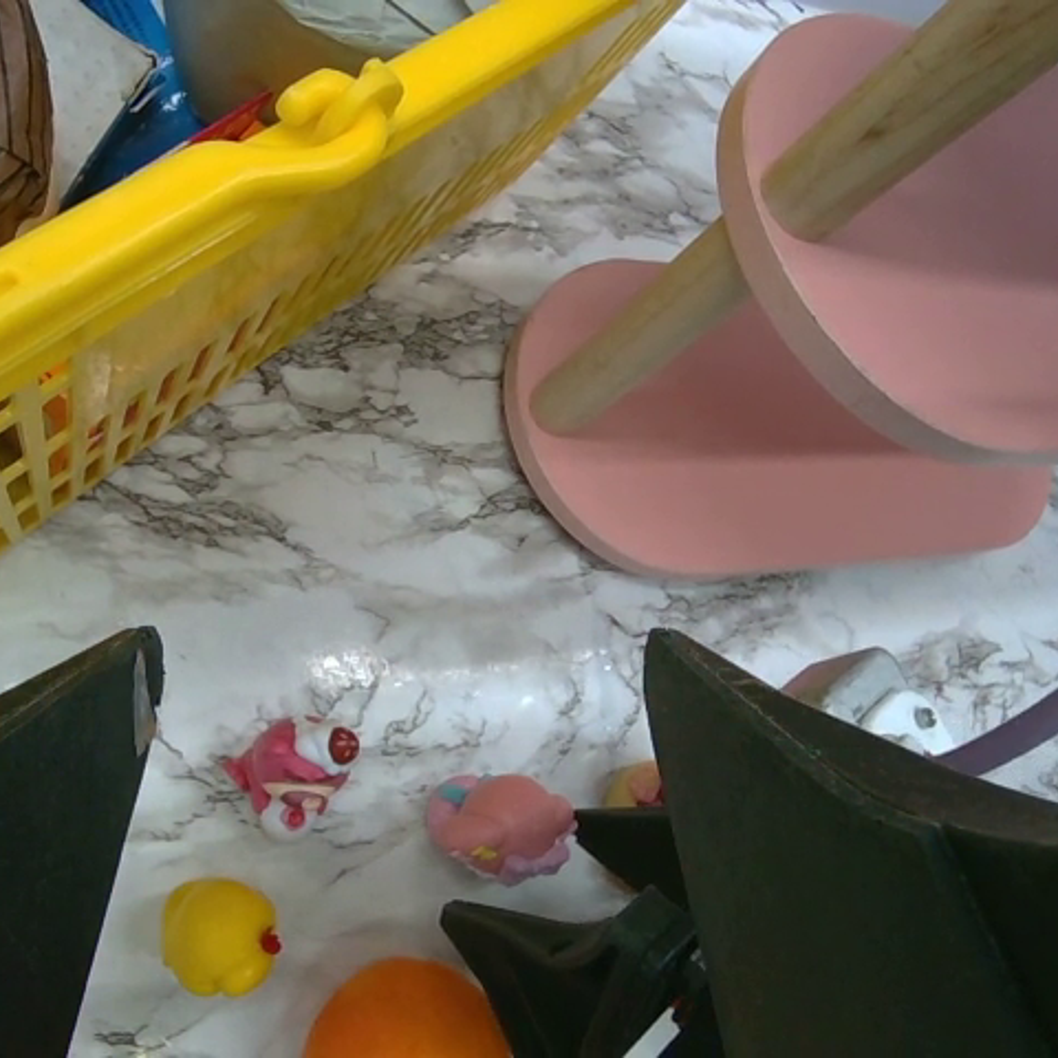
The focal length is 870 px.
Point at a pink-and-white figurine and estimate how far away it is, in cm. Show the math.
Pixel: (294, 765)
Edges: (267, 730), (327, 804)
Span in pixels = sqrt((327 - 267)^2 + (804 - 730)^2) = 95 px
Physical span: about 3.6 cm
Distance from the camera = focal length * physical span / span in pixels = 870 * 3.6 / 95 = 33.0 cm
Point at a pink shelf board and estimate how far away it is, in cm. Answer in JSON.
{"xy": [966, 314], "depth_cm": 29.8}
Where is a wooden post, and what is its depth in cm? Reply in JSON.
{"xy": [981, 49], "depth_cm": 21.2}
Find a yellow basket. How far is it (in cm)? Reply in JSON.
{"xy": [40, 364], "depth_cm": 14.7}
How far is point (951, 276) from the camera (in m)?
0.301
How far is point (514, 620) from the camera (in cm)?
42.2
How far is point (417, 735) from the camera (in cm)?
38.9
